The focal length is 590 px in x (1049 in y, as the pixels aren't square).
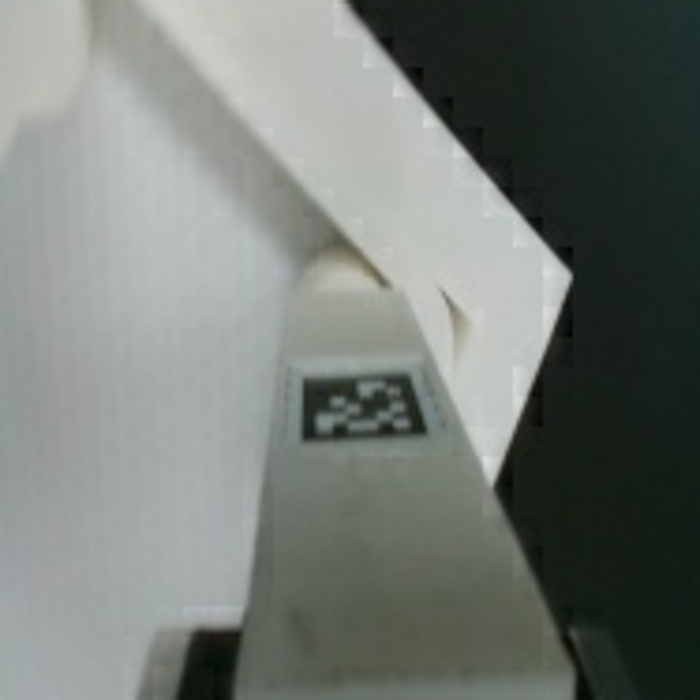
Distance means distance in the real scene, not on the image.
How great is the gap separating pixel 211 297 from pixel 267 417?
0.028m

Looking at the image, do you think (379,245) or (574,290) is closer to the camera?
(379,245)

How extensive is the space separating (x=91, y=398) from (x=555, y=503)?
15.3 centimetres

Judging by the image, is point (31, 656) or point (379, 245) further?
point (31, 656)

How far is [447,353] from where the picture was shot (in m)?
0.162

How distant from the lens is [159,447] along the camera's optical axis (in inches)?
7.40

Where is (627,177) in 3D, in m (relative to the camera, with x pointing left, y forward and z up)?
(-0.087, 0.189, 0.031)

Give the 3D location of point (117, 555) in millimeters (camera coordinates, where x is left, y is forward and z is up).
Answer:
(76, 191, -38)

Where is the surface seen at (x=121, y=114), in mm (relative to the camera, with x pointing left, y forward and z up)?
(67, 173, 39)

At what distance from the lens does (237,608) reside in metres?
0.196

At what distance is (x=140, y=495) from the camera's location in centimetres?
19.0

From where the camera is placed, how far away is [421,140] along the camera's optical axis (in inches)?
6.07

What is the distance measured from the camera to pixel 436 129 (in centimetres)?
15.4

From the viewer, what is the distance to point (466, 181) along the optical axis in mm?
157

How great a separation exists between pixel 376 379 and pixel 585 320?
0.364 ft

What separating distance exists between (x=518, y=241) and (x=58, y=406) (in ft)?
0.462

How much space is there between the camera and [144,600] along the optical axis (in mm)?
194

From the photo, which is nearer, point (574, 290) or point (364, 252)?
point (364, 252)

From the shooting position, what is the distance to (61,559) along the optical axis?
190mm

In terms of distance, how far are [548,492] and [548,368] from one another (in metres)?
0.024

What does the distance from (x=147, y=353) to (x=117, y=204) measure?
0.027 m
